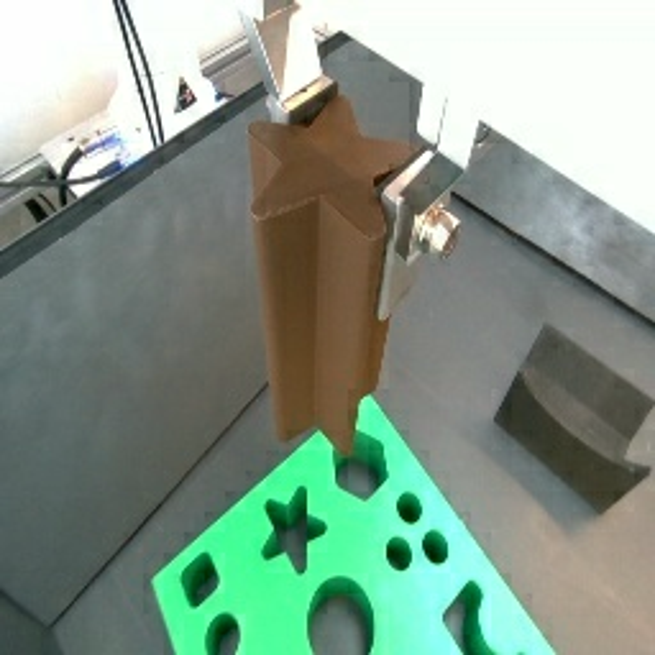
From the lens, the green board located at 236,548 is about 13.3 inches away.
From the lens, the spot at 172,239 is about 16.0 inches away.
From the lens, the spot at 364,497 is about 15.9 inches away.
From the lens, the spot at 19,167 is about 27.3 inches away.
From the lens, the spot at 213,239 is about 16.8 inches away.
From the lens, the spot at 67,292 is about 14.0 inches away.
Seen from the camera, of the spot at 454,282 and the spot at 410,512 the further one is the spot at 454,282.
The spot at 19,167 lies at a distance from the spot at 454,282 of about 29.2 inches.
